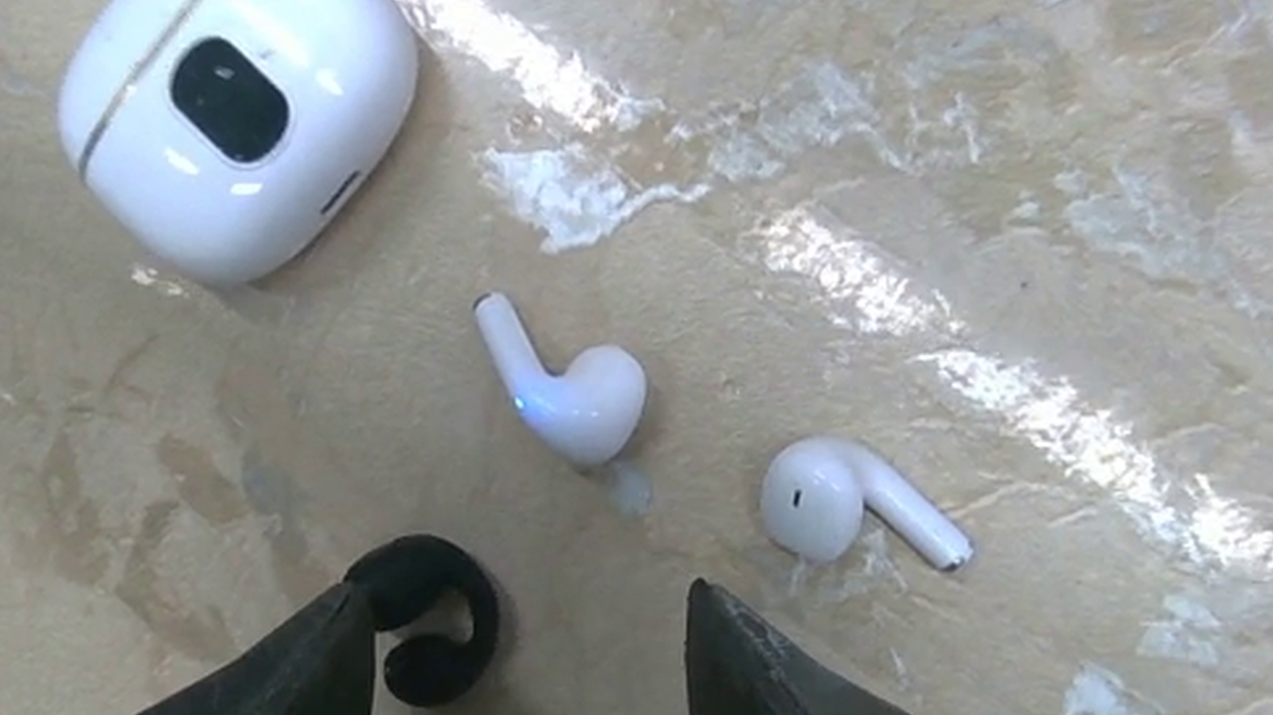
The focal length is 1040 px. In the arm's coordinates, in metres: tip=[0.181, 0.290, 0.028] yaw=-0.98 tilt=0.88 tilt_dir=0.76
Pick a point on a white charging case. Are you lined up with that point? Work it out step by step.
White charging case: pixel (238, 88)
Going straight down, the gripper lands at: (550, 593)
Gap right in the picture ≈ -0.040 m
Gap up in the picture ≈ 0.074 m
Picture right, in the arm's axes = (cos(yaw), sin(yaw)) = (cos(-0.98), sin(-0.98)) = (0.557, -0.830)
Picture up, in the arm's axes = (-sin(yaw), cos(yaw)) = (0.830, 0.557)
Move = gap right × picture right + gap up × picture up = -0.040 × (0.557, -0.830) + 0.074 × (0.830, 0.557) = (0.039, 0.074) m
Target = tip + move = (0.181, 0.290) + (0.039, 0.074) = (0.220, 0.364) m
Distance to move = √(0.039² + 0.074²) = 0.084 m
Lined up (within 0.02 m)? 0.084 ≥ 0.02, so no
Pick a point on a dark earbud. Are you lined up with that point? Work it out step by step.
Dark earbud: pixel (406, 574)
Going straight down, the gripper lands at: (550, 593)
Gap right in the picture ≈ -0.021 m
Gap up in the picture ≈ 0.003 m
Picture right, in the arm's axes = (cos(yaw), sin(yaw)) = (cos(-0.98), sin(-0.98)) = (0.557, -0.830)
Picture up, in the arm's axes = (-sin(yaw), cos(yaw)) = (0.830, 0.557)
Move = gap right × picture right + gap up × picture up = -0.021 × (0.557, -0.830) + 0.003 × (0.830, 0.557) = (-0.009, 0.019) m
Target = tip + move = (0.181, 0.290) + (-0.009, 0.019) = (0.172, 0.309) m
Distance to move = √((-0.009)² + 0.019²) = 0.021 m
Lined up (within 0.02 m)? 0.021 ≥ 0.02, so no
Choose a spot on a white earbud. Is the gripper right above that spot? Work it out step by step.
White earbud: pixel (582, 414)
Going straight down, the gripper lands at: (550, 593)
Gap right in the picture ≈ 0.008 m
Gap up in the picture ≈ 0.027 m
Picture right, in the arm's axes = (cos(yaw), sin(yaw)) = (cos(-0.98), sin(-0.98)) = (0.557, -0.830)
Picture up, in the arm's axes = (-sin(yaw), cos(yaw)) = (0.830, 0.557)
Move = gap right × picture right + gap up × picture up = 0.008 × (0.557, -0.830) + 0.027 × (0.830, 0.557) = (0.027, 0.008) m
Target = tip + move = (0.181, 0.290) + (0.027, 0.008) = (0.208, 0.298) m
Distance to move = √(0.027² + 0.008²) = 0.028 m
Lined up (within 0.02 m)? 0.028 ≥ 0.02, so no
